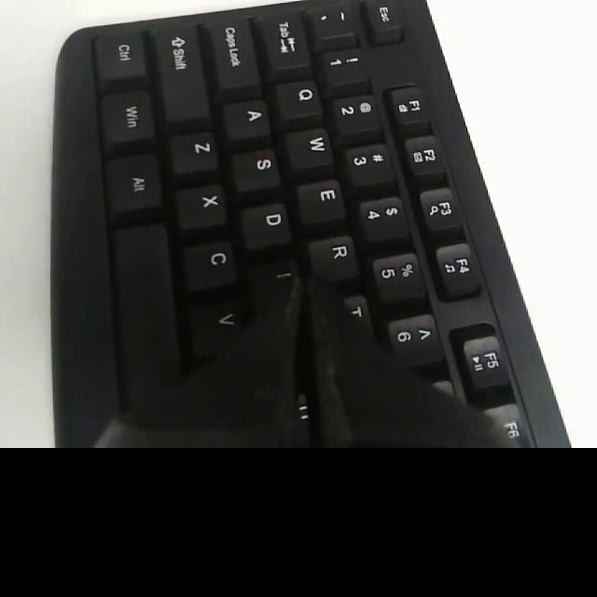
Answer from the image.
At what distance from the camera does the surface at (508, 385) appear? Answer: The depth is 13.6 cm.
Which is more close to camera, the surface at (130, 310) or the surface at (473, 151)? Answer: The closer one is the surface at (130, 310).
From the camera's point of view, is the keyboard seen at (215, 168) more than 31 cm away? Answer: No.
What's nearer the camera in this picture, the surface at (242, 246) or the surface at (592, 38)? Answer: The surface at (242, 246).
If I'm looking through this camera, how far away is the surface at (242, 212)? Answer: Looks like 14.5 cm.
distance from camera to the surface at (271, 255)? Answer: Somewhere near 14.2 cm.
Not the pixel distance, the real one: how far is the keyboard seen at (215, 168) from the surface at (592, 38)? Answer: Close to 16.8 cm.
